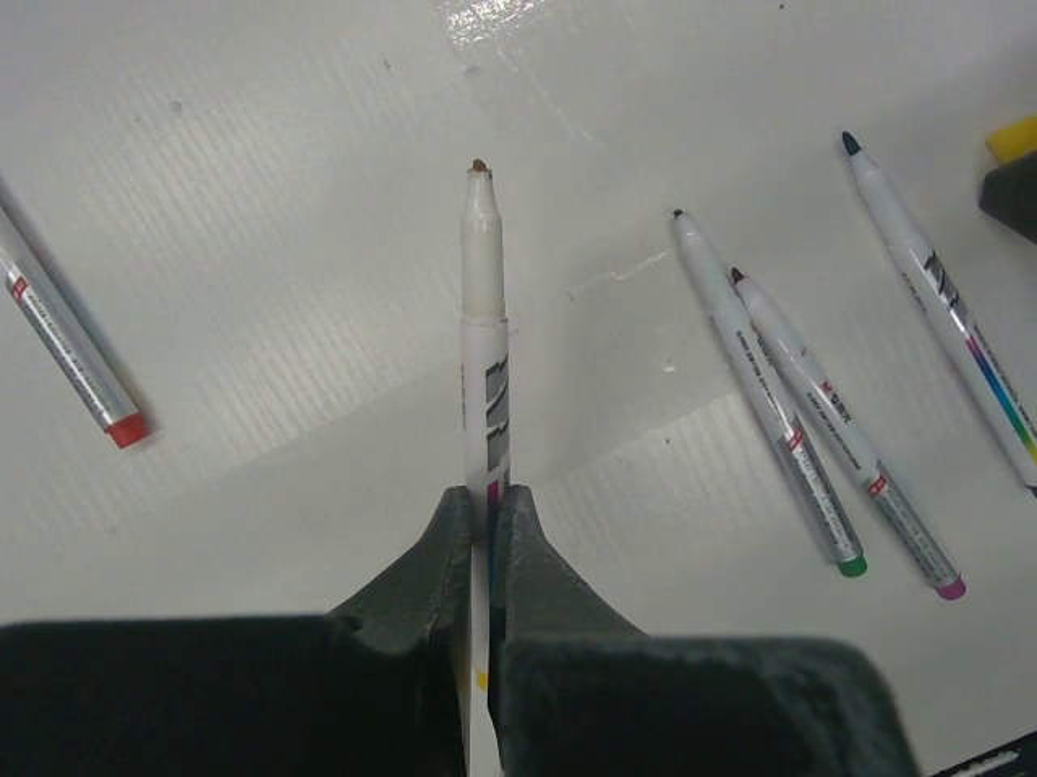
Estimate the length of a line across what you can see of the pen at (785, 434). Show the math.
Physical size: about 13.1 cm
Edges: (676, 211), (855, 576)
Size in pixels = sqrt((855 - 676)^2 + (576 - 211)^2) = 407 px
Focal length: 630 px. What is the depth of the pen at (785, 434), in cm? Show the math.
Depth = focal length * physical size / size in pixels = 630 * 13.1 / 407 = 20.3 cm
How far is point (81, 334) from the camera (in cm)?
18.2
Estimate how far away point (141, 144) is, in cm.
17.7
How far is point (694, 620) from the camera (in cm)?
21.1
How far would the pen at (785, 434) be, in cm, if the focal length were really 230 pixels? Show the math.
Depth = focal length * physical size / size in pixels = 230 * 13.1 / 407 = 7.4 cm
